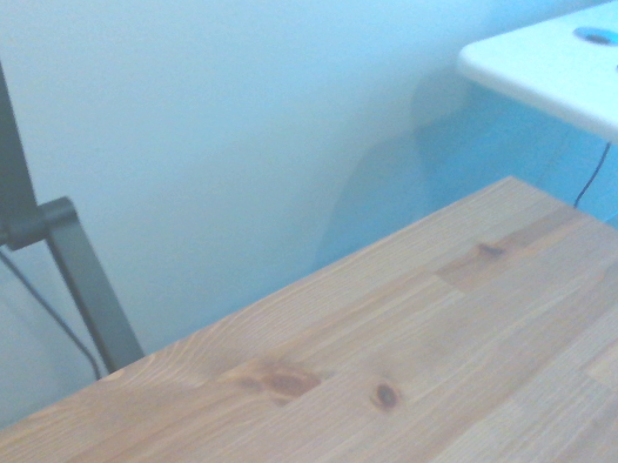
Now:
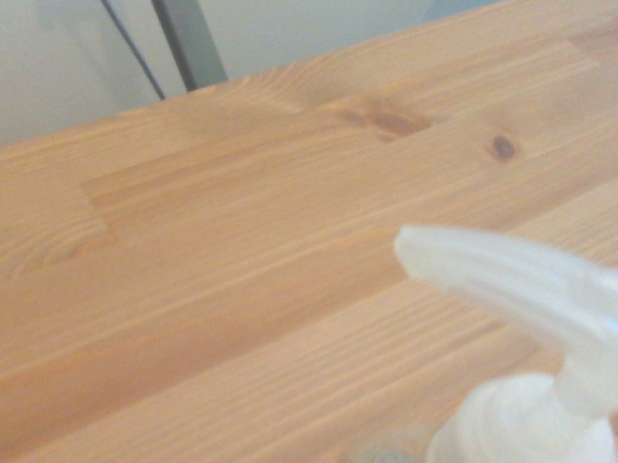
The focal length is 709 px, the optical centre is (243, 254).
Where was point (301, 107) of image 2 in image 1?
[203, 380]
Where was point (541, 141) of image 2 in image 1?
[420, 383]
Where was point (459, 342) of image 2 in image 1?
out of view
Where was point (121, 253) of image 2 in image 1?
out of view
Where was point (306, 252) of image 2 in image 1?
out of view
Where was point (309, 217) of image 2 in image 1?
out of view
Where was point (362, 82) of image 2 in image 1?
[257, 345]
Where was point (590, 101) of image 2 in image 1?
[460, 335]
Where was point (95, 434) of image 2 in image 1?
out of view
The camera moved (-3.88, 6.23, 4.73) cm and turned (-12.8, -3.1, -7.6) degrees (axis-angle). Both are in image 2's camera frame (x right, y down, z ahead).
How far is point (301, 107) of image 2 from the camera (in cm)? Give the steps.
Same point in image 1: (203, 380)
Lens distortion: small
Corrected for the turn = (203, 380) rotated by (12.8, 3.1, 7.6) degrees = (236, 217)
Parallax in y = 217 - 107 = 110 px
Pixels from centre = 217 - 254 = -37 px
Depth = (focal length × move down - pixels from centre × move ahead) / parallax = (709 × 6.23 - (-37) × 4.73) / 110 = (4417.07 - (-175.01)) / 110 = 4592.08 / 110 = 41.7 cm
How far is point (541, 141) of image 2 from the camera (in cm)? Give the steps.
Same point in image 1: (420, 383)
Lens distortion: small
Corrected for the turn = (420, 383) rotated by (12.8, 3.1, 7.6) degrees = (449, 249)
Parallax in y = 249 - 141 = 108 px
Pixels from centre = 249 - 254 = -5 px
Depth = (focal length × move down - pixels from centre × move ahead) / parallax = (709 × 6.23 - (-5) × 4.73) / 108 = (4417.07 - (-23.65)) / 108 = 4440.72 / 108 = 41.1 cm
